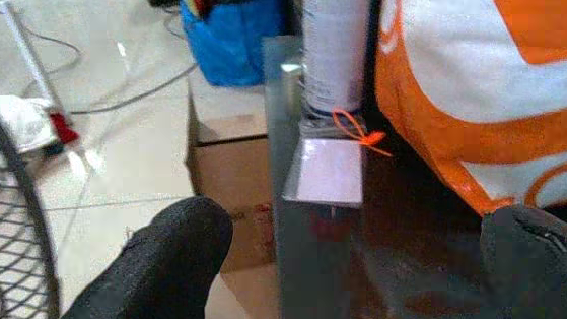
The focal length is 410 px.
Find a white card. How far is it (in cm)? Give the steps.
Pixel: (328, 169)
Edges: (300, 168), (361, 174)
Apparent size = sqrt((361 - 300)^2 + (174 - 168)^2) = 61 px
True size: about 5.4 cm
Depth = focal length * true size / apparent size = 410 * 5.4 / 61 = 36.3 cm
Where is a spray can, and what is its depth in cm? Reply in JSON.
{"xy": [338, 20], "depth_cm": 34.5}
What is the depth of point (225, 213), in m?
0.103
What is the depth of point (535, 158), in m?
0.285
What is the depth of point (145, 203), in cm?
110.2
